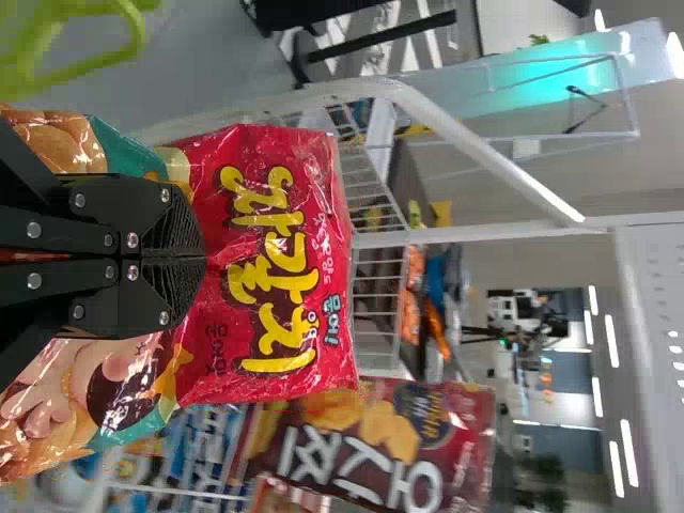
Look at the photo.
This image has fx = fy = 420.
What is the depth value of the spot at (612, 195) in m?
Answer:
Somewhere near 1.79 m.
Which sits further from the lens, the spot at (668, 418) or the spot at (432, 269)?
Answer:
The spot at (432, 269), by depth.
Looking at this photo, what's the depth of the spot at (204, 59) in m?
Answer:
Around 1.77 m.
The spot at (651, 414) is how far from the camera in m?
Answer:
The depth is 0.37 m.
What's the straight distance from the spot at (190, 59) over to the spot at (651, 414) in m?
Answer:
Just about 1.86 m.
